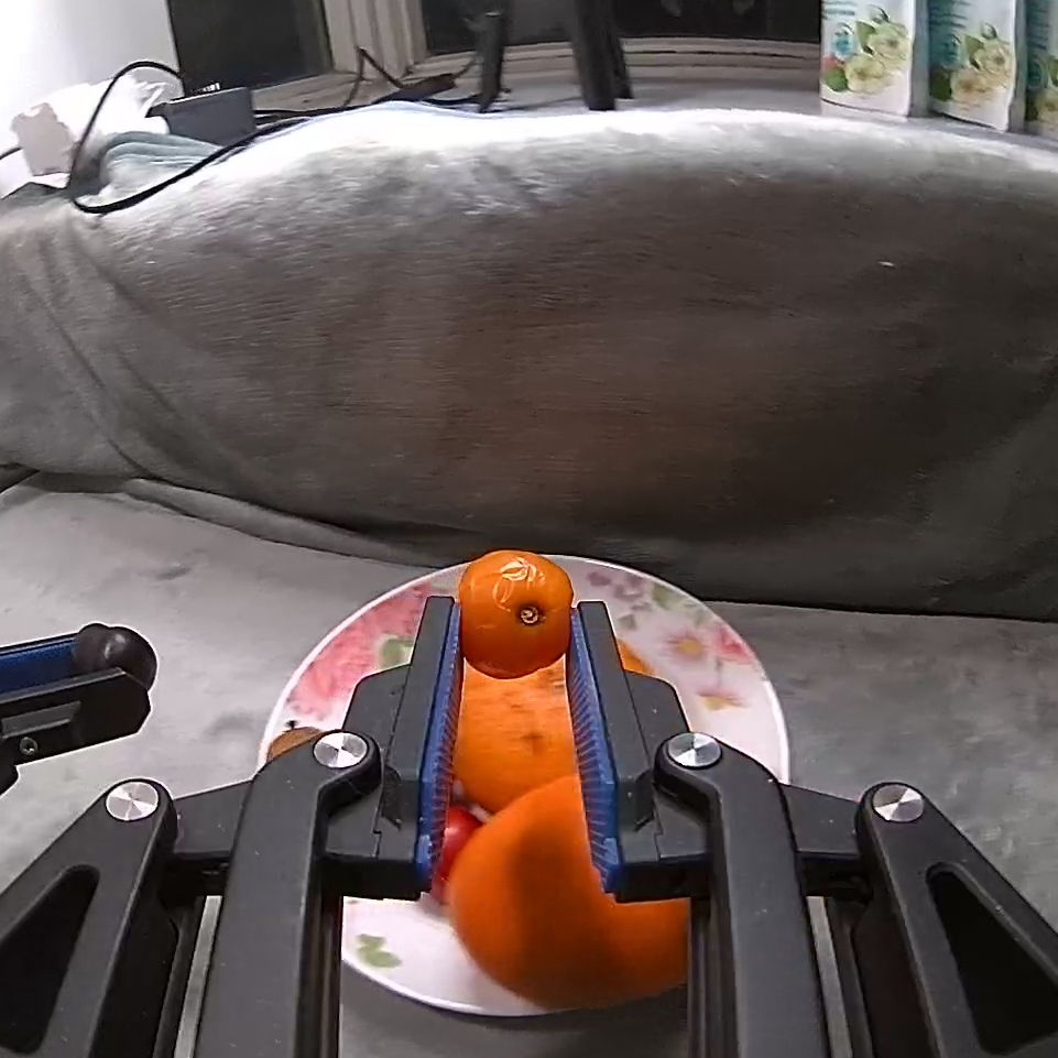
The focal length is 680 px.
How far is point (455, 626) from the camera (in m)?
0.11
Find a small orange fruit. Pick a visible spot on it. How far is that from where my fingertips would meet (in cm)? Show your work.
Where the fingertips would meet: pixel (513, 634), depth: about 12.9 cm
Small orange fruit: pixel (516, 600), depth: about 11.5 cm
Ahead = object depth - fingertip depth = 11.5 - 12.9 = -1.4 cm
Right of the fingertips: about 0.1 cm
Down from the fingertips: about -1.0 cm
Straight-line distance = sqrt(ahead^2 + right^2 + down^2) = sqrt((-1.4)^2 + 0.1^2 + (-1.0)^2) = 1.7 cm
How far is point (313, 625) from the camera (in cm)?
30.0
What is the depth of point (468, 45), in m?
0.94
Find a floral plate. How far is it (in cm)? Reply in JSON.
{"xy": [406, 948], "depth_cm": 15.7}
